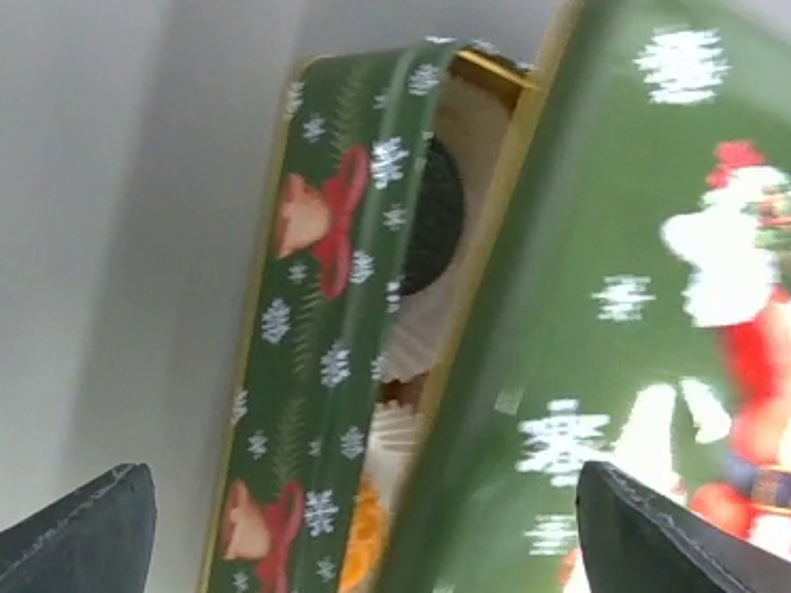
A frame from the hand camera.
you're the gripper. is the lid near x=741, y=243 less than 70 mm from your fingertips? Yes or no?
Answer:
no
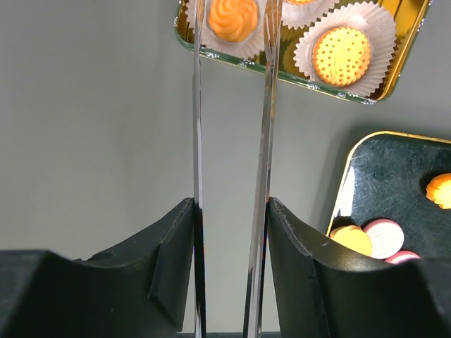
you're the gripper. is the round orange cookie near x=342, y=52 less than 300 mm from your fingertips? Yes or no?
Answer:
yes
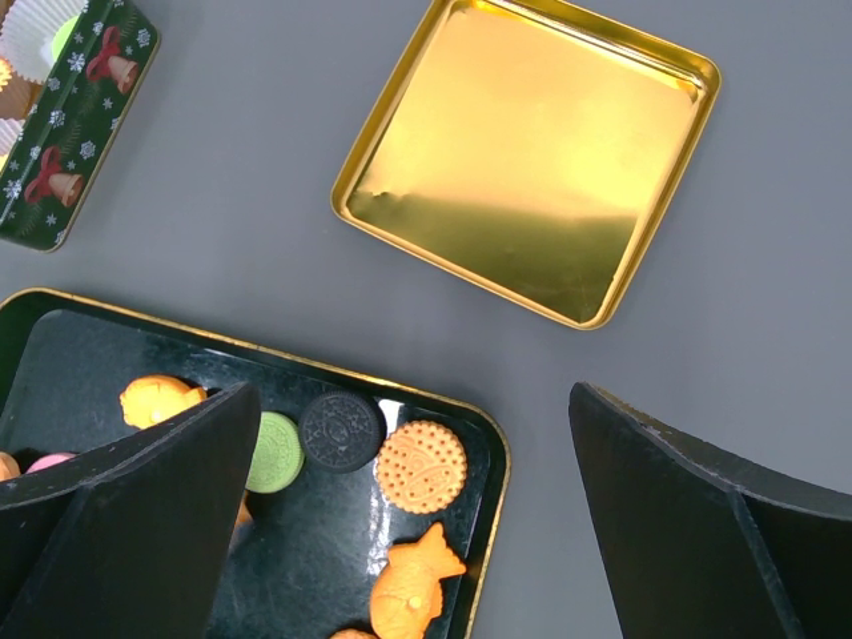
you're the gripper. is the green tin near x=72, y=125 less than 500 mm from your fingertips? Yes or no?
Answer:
yes
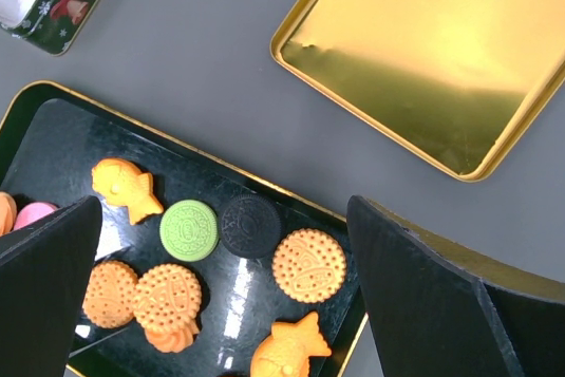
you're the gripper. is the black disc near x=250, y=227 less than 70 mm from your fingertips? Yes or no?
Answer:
no
